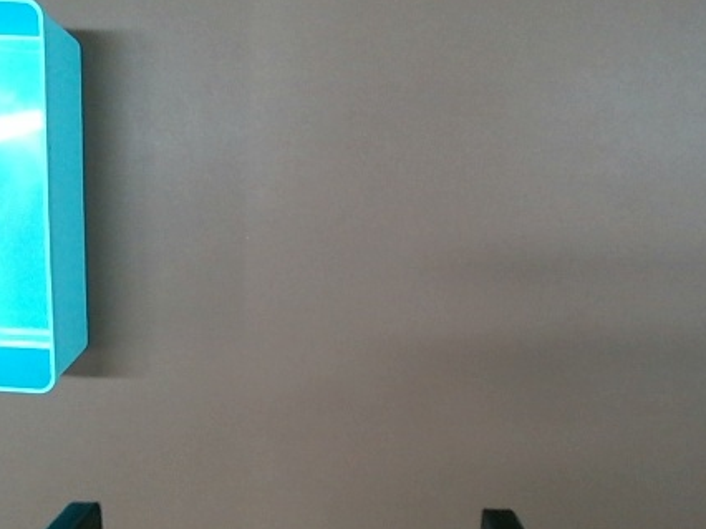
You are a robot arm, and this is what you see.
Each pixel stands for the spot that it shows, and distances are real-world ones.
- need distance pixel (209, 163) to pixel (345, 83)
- 14.9 centimeters
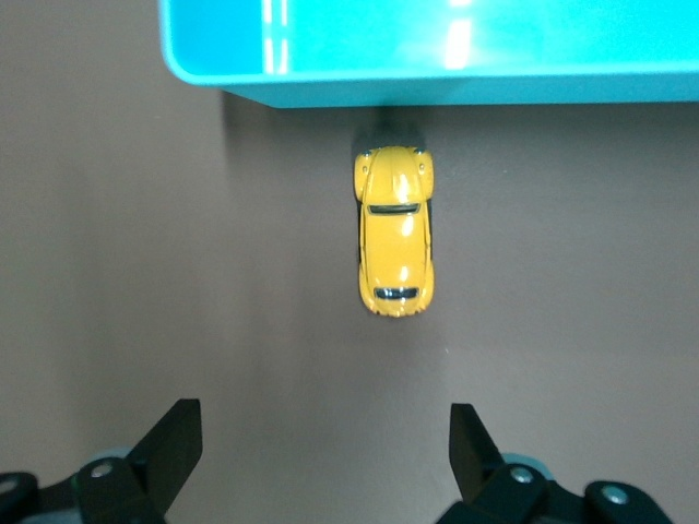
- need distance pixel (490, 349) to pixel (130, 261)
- 25.7 centimeters
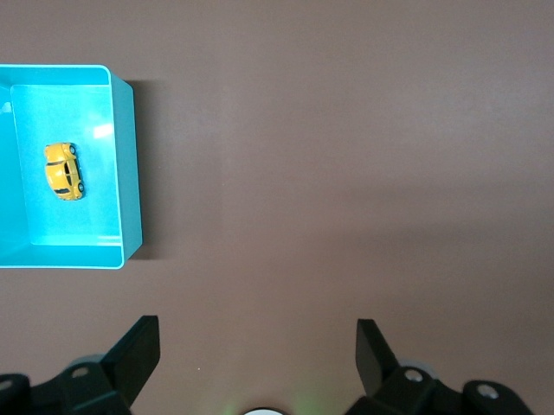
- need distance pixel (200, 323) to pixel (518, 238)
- 65.4 centimeters
